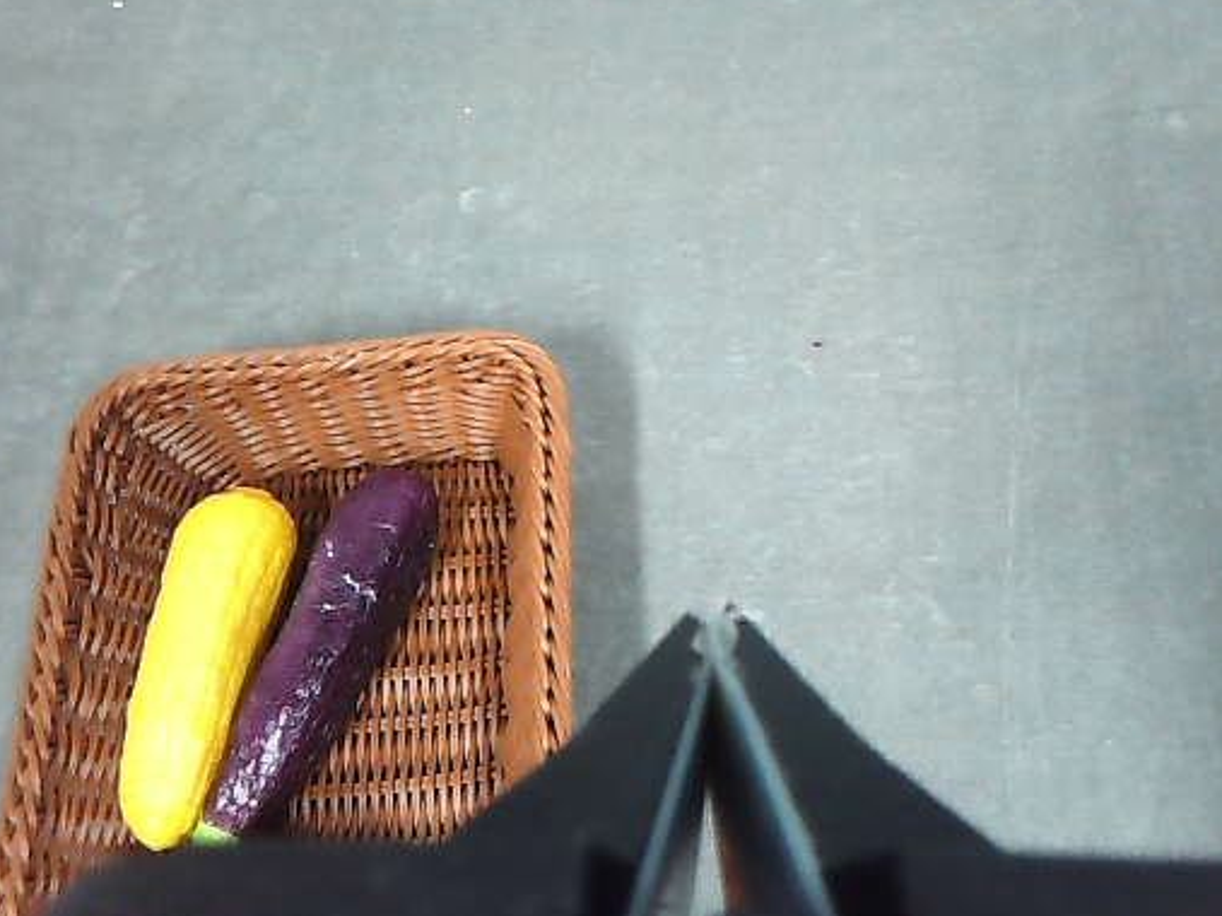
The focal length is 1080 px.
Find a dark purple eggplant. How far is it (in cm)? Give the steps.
Location: (324, 649)
Opposite edges: (280, 632), (369, 674)
Apparent size = √((369 − 280)² + (674 − 632)²) = 98 px
True size ≈ 3.5 cm
Distance = focal length × true size / apparent size = 1080 × 3.5 / 98 = 38.6 cm
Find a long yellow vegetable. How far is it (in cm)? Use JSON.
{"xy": [208, 664], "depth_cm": 39.2}
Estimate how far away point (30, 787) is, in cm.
36.3
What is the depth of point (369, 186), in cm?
53.7
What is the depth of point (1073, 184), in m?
0.531
